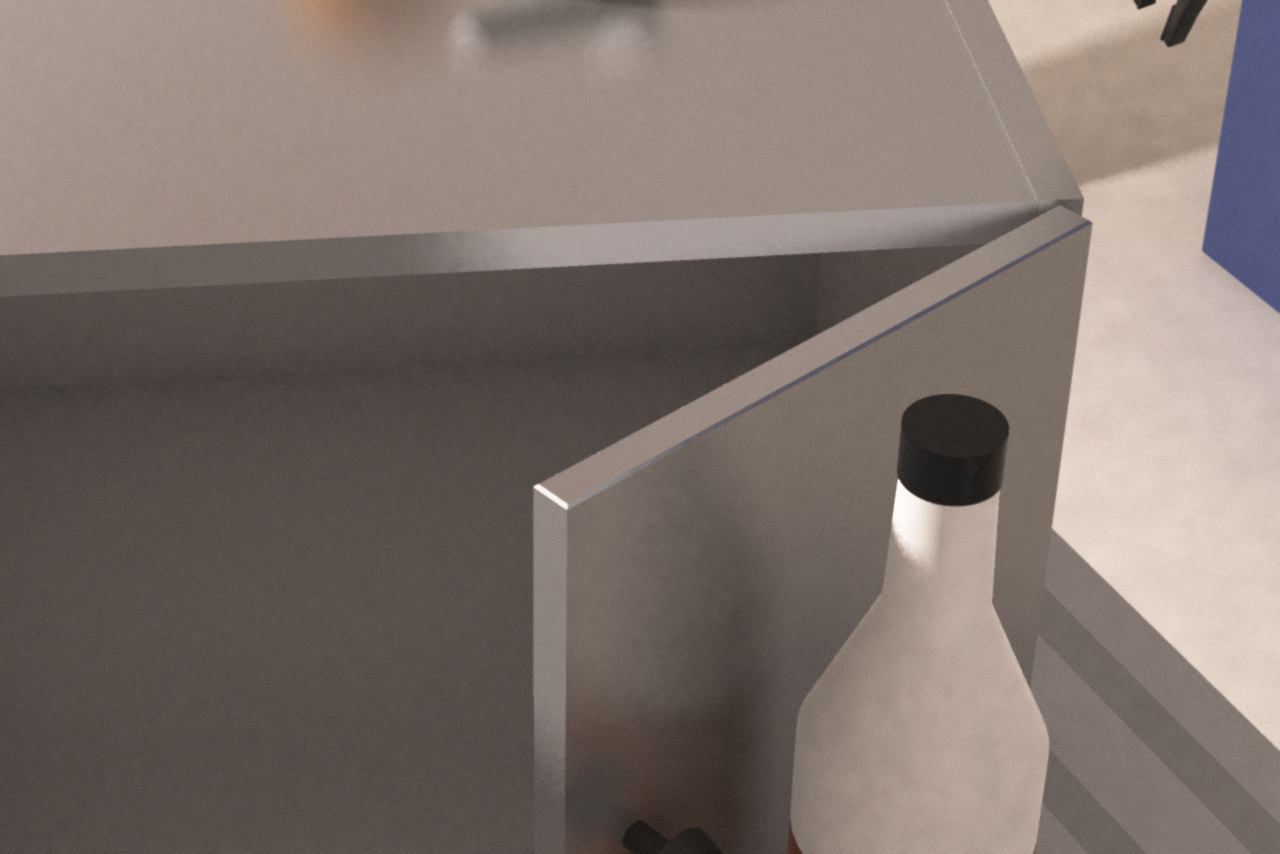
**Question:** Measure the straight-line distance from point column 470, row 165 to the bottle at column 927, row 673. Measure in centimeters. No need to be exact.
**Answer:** 24

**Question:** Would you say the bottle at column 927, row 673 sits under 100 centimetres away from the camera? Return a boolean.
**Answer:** True

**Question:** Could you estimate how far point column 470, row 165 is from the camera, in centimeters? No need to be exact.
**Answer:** 93

